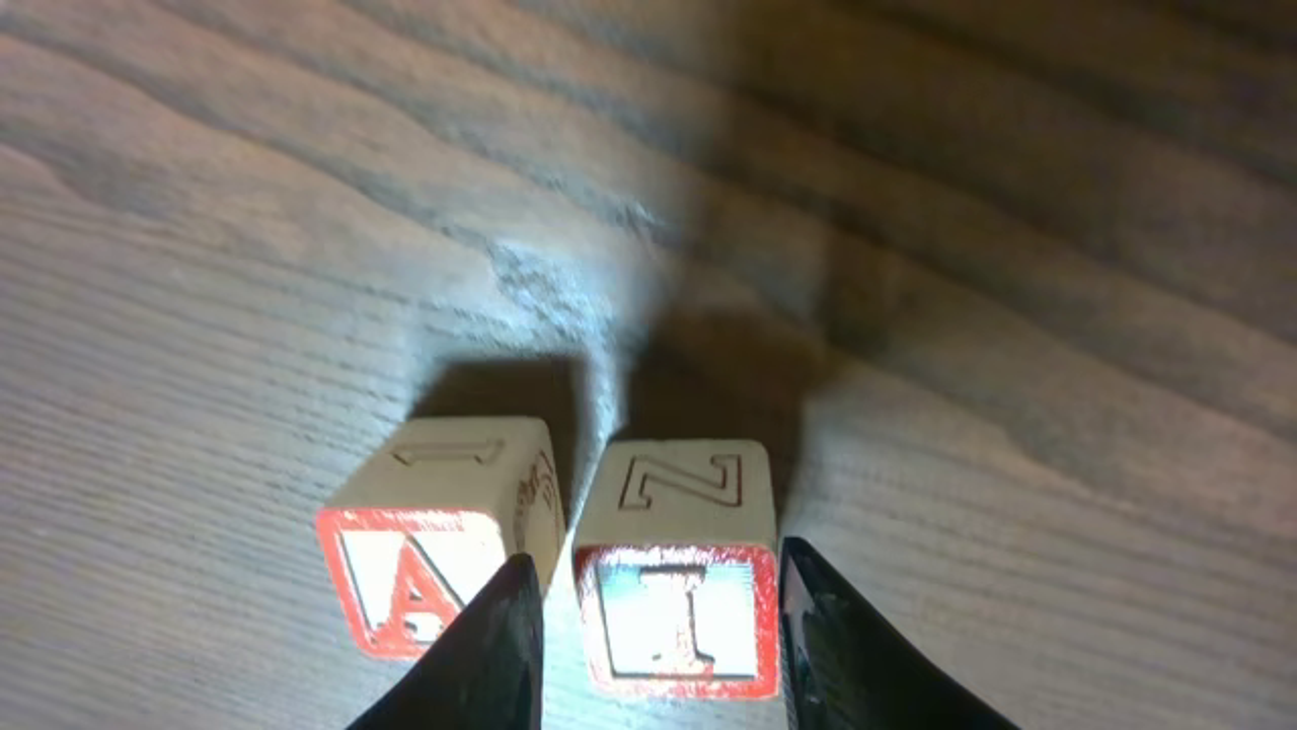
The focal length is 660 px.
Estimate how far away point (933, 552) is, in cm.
12.4
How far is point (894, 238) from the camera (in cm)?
10.3
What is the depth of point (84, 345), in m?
0.128
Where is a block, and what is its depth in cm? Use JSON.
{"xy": [448, 505], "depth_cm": 9.7}
